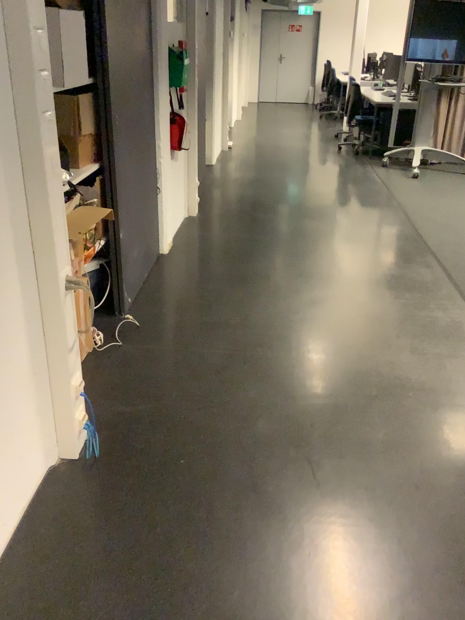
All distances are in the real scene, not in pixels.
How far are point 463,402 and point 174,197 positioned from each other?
2643 millimetres

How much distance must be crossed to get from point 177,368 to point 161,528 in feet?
3.22

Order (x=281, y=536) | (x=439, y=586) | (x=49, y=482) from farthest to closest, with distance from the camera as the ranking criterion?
(x=49, y=482)
(x=281, y=536)
(x=439, y=586)

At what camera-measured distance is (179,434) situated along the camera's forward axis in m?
2.29

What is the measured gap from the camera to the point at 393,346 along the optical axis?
2983 mm

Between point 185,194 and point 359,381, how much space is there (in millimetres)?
2771

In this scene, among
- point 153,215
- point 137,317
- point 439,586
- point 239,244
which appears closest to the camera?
point 439,586

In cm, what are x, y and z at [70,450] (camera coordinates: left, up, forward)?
(60, -52, 212)

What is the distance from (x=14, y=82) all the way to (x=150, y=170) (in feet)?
5.67

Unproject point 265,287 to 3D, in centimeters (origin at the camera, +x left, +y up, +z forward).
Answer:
(-21, 14, 364)

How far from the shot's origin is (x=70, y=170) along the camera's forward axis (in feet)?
8.51

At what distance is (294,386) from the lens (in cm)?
262

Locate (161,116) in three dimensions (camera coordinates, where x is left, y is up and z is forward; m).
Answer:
(0.45, 1.23, 3.59)

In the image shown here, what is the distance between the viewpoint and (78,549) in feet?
5.81

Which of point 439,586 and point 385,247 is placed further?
point 385,247

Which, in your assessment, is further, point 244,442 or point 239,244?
point 239,244

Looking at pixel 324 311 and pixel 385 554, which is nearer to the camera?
pixel 385 554

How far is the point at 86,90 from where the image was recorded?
239 cm

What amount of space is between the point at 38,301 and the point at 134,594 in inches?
36.5

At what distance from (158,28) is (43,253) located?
2.17m

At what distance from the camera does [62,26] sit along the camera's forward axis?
2.19m

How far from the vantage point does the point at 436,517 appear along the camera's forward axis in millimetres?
1920

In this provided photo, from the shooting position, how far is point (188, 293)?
353 centimetres
